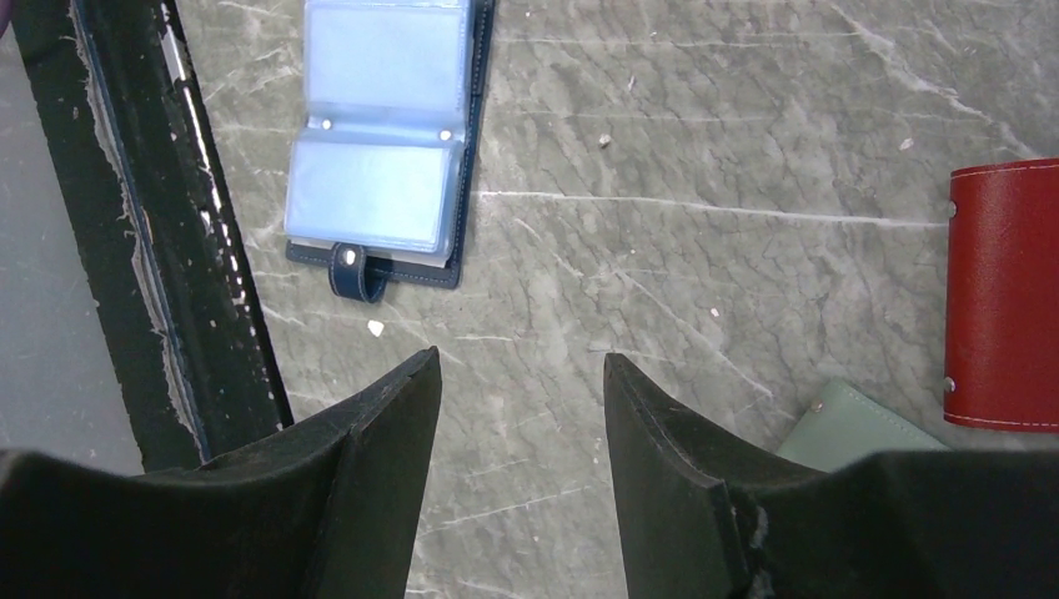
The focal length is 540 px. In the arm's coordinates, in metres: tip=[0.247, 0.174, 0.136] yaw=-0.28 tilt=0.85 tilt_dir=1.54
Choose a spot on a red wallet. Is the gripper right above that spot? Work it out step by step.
Red wallet: at (1003, 293)
Where the gripper would land: (596, 320)
Gap right in the picture ≈ 0.164 m
Gap up in the picture ≈ 0.017 m
Picture right, in the arm's axes = (cos(yaw), sin(yaw)) = (cos(-0.28), sin(-0.28)) = (0.961, -0.276)
Picture up, in the arm's axes = (-sin(yaw), cos(yaw)) = (0.276, 0.961)
Move = gap right × picture right + gap up × picture up = 0.164 × (0.961, -0.276) + 0.017 × (0.276, 0.961) = (0.162, -0.029) m
Goal = tip + move = (0.247, 0.174) + (0.162, -0.029) = (0.409, 0.145) m
Distance to move = √(0.162² + (-0.029)²) = 0.165 m
Lined up (within 0.02 m)? 0.165 ≥ 0.02, so no
